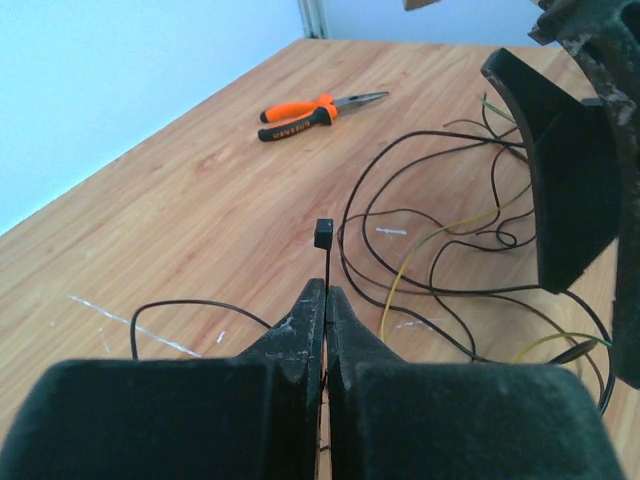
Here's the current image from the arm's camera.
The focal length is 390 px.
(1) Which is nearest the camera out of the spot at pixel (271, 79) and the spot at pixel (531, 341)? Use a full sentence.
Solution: Of the two, the spot at pixel (271, 79) and the spot at pixel (531, 341), the one nearest the camera is the spot at pixel (531, 341).
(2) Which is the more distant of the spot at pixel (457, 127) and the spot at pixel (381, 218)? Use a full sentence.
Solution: Of the spot at pixel (457, 127) and the spot at pixel (381, 218), the camera is farther from the spot at pixel (457, 127).
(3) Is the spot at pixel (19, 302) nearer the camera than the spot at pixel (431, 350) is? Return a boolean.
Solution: false
